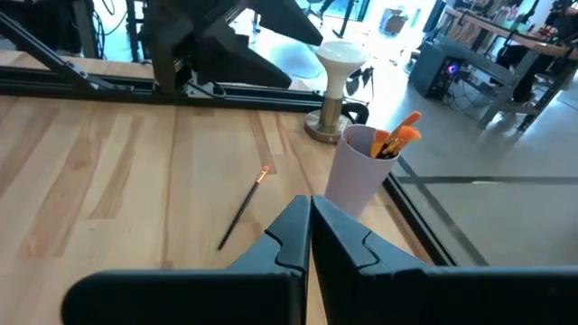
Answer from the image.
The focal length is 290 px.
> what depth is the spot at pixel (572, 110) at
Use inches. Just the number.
150.8
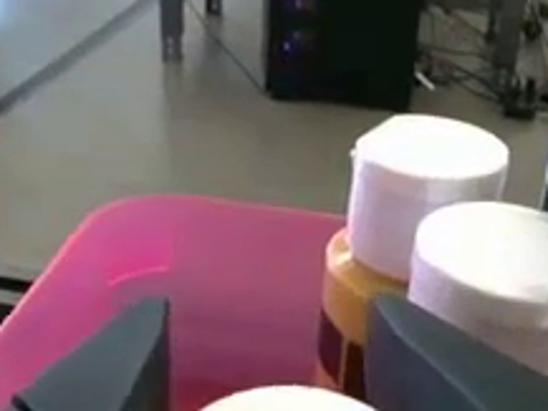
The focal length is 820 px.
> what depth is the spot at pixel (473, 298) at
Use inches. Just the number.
4.4
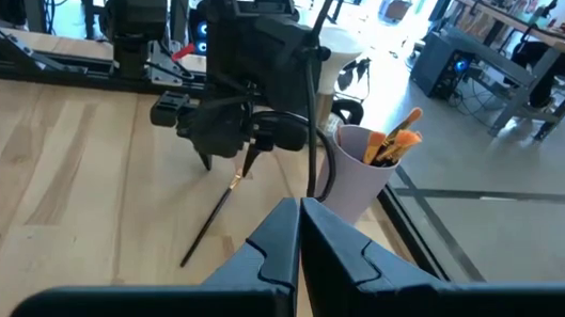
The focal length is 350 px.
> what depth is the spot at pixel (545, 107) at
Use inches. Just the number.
122.6
